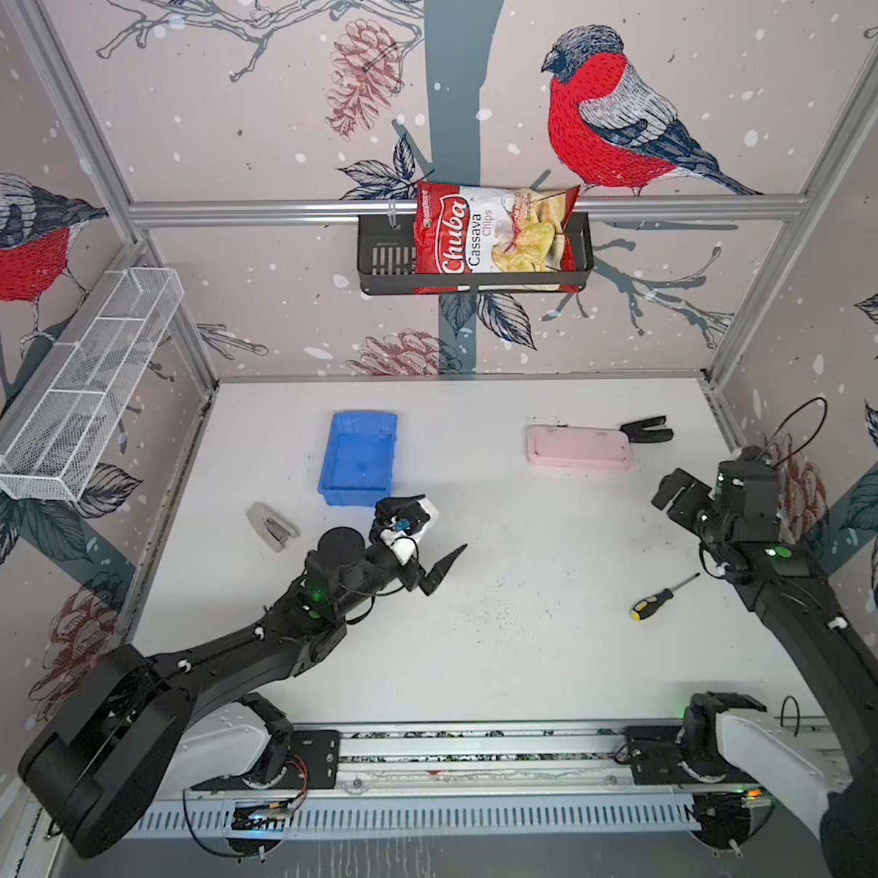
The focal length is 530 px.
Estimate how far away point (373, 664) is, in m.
0.834
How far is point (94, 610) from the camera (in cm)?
86.7
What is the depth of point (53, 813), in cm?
41.1
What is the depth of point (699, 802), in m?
0.717
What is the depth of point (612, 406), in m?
1.274
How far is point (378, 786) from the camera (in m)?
0.729
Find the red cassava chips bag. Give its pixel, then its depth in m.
(463, 227), 0.885 m
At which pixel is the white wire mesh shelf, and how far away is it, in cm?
(93, 372), 81.4 cm
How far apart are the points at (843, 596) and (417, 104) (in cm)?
108.2
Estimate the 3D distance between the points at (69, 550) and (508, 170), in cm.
94.3
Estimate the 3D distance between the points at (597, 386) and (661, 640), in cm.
60.0
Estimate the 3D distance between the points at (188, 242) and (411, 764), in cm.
96.8
